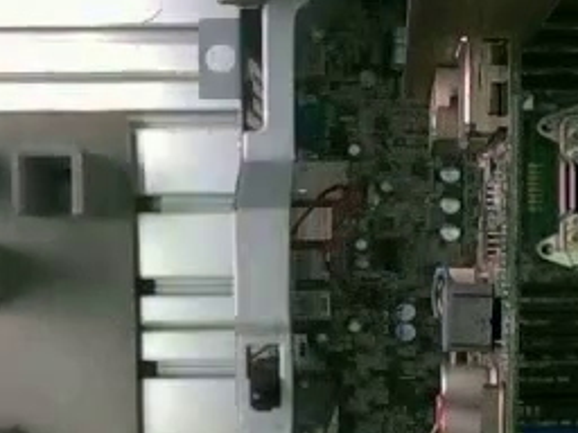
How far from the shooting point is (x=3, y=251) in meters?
0.45

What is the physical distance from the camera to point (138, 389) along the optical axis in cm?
43.6

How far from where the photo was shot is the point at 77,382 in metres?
0.44

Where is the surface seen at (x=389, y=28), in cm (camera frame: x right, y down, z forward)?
(4.7, -8.5, 41.5)

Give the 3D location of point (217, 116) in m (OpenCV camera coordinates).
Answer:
(-0.033, -0.047, 0.442)

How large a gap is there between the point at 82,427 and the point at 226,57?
22.9 centimetres

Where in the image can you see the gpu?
(457, 316)

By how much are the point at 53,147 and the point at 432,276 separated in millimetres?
190

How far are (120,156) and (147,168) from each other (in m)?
0.01

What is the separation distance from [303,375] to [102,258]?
124 millimetres

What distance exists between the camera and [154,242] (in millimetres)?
443

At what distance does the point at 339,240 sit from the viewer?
410mm

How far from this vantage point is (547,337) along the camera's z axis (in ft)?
1.31

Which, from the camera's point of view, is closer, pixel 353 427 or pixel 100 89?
pixel 353 427

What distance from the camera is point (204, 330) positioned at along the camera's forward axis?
1.436ft

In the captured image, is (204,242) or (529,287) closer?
(529,287)

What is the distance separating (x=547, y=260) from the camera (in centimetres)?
40.0
